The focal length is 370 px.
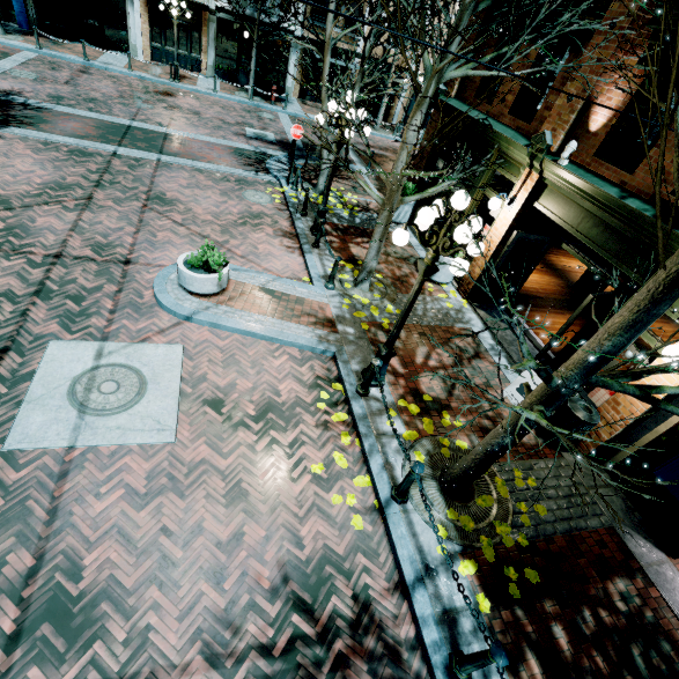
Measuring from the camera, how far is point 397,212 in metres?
13.2

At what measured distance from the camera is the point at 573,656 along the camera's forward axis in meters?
4.58

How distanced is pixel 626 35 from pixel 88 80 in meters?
20.6

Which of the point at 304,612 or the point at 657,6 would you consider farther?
the point at 657,6

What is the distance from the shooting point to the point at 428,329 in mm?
9129

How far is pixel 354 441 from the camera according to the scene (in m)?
6.21

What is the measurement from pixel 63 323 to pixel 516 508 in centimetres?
826

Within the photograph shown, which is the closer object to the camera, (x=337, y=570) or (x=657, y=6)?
(x=337, y=570)

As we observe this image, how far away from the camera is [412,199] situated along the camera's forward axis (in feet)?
26.6

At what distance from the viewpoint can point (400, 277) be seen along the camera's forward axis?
1075 cm

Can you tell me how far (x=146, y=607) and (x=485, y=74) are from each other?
911cm

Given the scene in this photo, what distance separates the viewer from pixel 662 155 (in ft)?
9.47

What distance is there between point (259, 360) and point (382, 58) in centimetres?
1018

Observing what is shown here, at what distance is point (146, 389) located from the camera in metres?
5.84

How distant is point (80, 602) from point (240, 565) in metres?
1.65

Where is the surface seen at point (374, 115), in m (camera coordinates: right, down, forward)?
(2.55, -16.76, 28.26)

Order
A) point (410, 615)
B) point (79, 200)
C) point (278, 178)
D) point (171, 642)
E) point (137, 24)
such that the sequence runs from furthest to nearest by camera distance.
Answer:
1. point (137, 24)
2. point (278, 178)
3. point (79, 200)
4. point (410, 615)
5. point (171, 642)

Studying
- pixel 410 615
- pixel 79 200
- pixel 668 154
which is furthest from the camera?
pixel 79 200

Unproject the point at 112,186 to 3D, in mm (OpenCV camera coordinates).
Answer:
(-6421, -4304, 10409)

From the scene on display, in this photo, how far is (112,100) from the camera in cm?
1595

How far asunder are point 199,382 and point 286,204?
840 centimetres

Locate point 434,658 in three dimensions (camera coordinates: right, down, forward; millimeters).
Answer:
(1067, 3612, 4117)

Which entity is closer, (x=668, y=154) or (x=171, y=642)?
(x=171, y=642)
